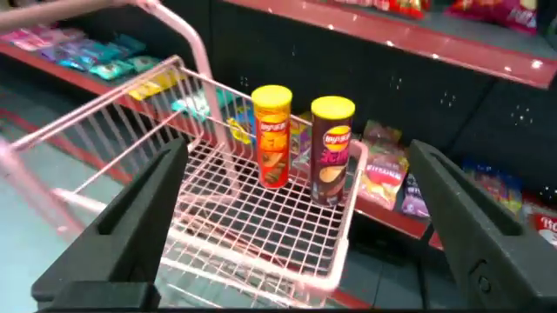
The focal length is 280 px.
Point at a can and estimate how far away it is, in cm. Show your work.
Location: (271, 96)
Edge pixels: (256, 136), (289, 136)
Span in pixels = 289 - 256 = 33 px
Real span ≈ 6.2 cm
Distance from the camera = focal length * real span / span in pixels = 280 * 6.2 / 33 = 52.6 cm
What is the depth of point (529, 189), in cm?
82.7
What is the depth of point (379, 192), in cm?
74.0
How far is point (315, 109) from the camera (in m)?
0.458
